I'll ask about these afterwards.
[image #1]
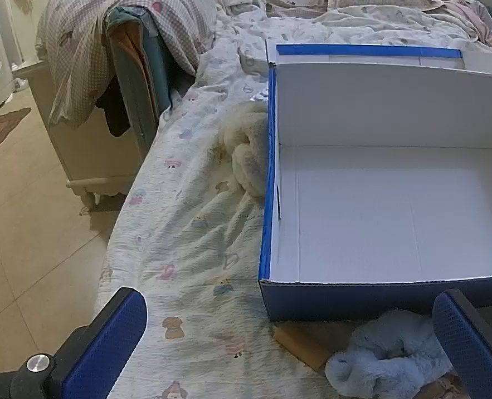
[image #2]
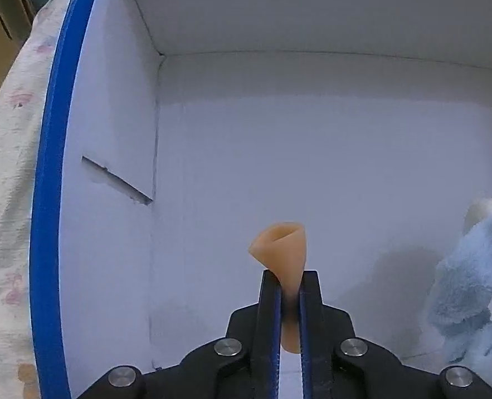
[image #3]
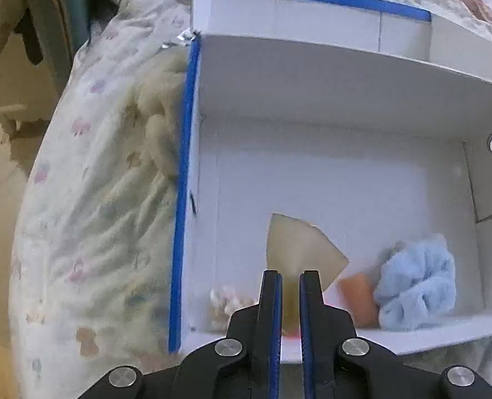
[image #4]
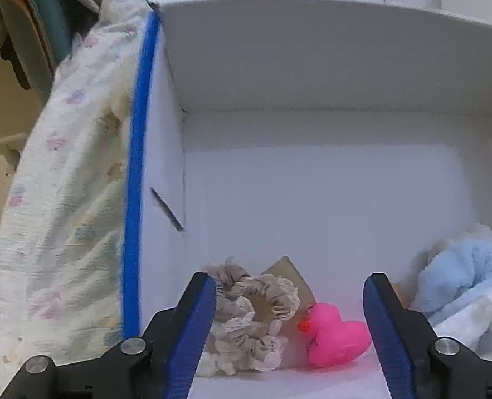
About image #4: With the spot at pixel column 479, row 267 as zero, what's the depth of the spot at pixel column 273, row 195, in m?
0.071
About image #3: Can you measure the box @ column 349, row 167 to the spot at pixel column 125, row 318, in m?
0.269
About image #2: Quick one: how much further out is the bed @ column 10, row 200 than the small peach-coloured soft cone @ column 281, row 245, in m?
0.118
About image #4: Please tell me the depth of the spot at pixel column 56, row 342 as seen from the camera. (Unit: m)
0.228
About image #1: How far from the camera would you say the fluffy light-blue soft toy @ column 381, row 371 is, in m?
0.199
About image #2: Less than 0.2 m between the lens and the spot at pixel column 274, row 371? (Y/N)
Y
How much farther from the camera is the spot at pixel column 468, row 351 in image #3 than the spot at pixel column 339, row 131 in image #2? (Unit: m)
0.071
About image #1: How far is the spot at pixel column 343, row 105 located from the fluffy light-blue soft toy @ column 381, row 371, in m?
0.277
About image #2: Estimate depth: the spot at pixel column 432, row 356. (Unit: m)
0.180
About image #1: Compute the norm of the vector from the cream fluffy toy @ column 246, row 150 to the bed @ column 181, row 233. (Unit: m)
0.124
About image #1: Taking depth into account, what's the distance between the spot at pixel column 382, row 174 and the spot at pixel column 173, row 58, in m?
0.476
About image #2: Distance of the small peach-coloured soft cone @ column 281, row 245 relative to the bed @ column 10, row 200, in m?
0.234
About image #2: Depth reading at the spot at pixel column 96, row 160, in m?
0.132
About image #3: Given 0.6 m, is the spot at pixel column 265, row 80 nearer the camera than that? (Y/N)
Y
